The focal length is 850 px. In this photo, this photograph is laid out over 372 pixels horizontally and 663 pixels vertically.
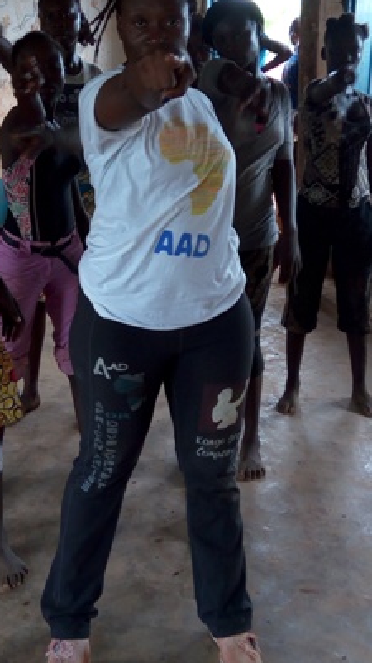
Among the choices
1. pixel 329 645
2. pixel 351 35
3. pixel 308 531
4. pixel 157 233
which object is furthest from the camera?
pixel 351 35

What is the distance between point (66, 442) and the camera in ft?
10.0

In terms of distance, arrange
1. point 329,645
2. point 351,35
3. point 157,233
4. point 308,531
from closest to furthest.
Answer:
point 157,233, point 329,645, point 308,531, point 351,35

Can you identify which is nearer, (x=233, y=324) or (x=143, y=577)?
(x=233, y=324)

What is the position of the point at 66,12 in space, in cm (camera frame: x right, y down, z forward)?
(-38, -102, 260)

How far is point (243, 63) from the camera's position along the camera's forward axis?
2.26 meters

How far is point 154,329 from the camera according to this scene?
159 centimetres

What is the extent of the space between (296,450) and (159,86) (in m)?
1.98

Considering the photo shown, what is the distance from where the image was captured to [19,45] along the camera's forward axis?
2.26 m

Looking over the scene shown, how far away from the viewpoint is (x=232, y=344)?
65.5 inches

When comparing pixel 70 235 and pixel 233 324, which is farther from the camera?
pixel 70 235

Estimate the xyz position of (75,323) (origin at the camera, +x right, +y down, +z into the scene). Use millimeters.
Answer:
(-222, -18, 1696)

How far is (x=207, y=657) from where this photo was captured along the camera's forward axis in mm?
1997

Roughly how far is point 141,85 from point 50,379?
2.47 metres

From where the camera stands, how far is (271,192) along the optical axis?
2589 millimetres

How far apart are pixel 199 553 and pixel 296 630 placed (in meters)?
0.41

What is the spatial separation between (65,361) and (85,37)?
1065 millimetres

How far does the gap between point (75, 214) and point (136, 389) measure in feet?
3.92

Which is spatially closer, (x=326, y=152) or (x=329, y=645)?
(x=329, y=645)

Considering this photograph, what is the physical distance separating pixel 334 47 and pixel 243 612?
2.07 metres

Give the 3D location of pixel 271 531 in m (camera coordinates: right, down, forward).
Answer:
(0.25, 0.57, 2.54)

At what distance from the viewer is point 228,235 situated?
166cm

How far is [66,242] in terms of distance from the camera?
261 cm
